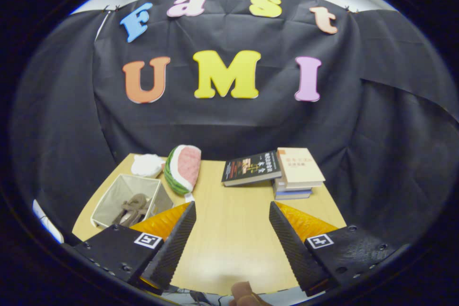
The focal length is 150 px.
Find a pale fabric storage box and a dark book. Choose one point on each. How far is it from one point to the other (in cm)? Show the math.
Pale fabric storage box: at (130, 199), depth ≈ 43.5 cm
Dark book: at (251, 168), depth ≈ 65.2 cm
Offset across the image ≈ 48.9 cm
Depth offset = 65.2 − 43.5 = 21.7 cm
Total distance = √(offset across the image² + depth offset²) = √(48.9² + 21.7²) = 53.5 cm
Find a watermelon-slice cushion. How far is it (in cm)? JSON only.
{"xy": [182, 168], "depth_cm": 58.9}
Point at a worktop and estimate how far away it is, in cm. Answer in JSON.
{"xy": [234, 230], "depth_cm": 43.2}
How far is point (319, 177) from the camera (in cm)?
50.7
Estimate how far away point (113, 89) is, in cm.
71.5
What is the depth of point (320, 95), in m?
0.79
